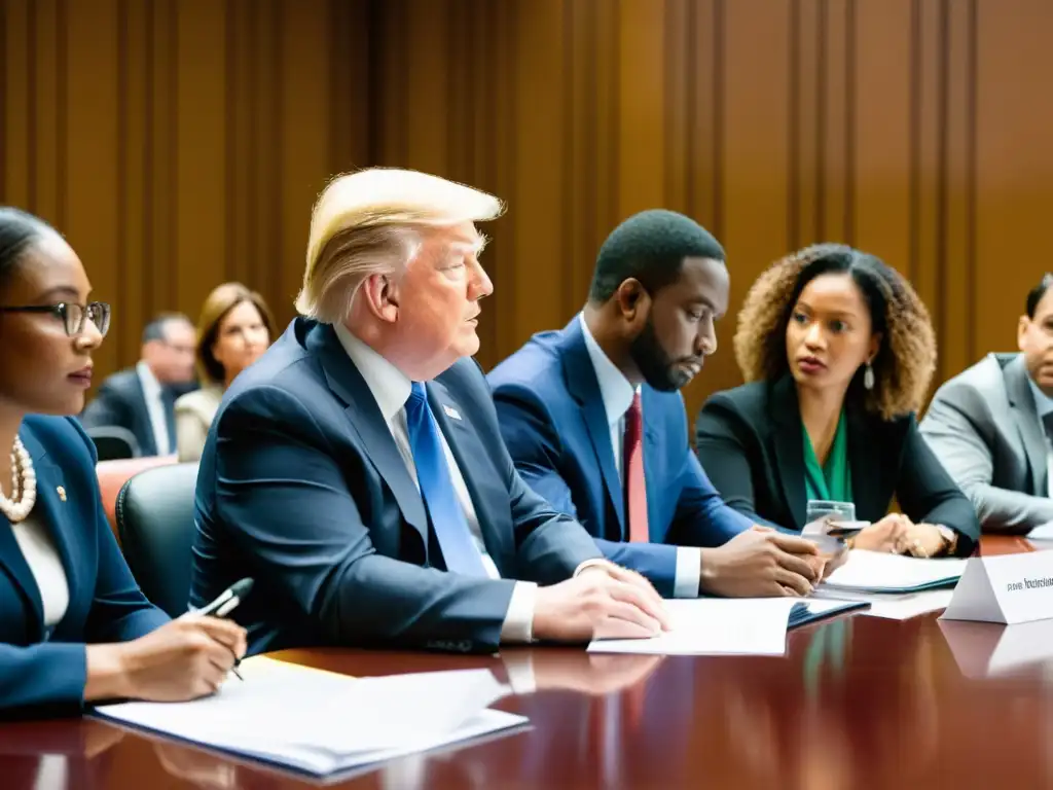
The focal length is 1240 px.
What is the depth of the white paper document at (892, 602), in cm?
195.6
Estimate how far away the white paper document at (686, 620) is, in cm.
168.0
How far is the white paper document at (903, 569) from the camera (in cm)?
222.1
